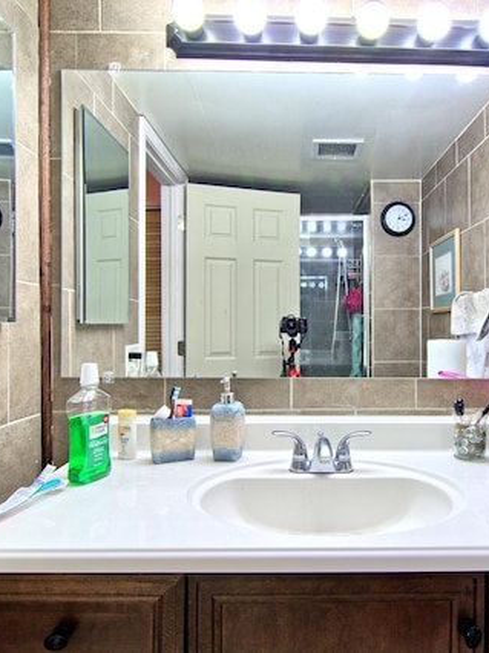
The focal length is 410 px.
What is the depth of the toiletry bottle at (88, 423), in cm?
86.5
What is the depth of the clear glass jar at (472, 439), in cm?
101.2
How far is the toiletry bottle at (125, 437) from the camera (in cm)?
99.9
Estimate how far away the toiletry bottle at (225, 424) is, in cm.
97.5
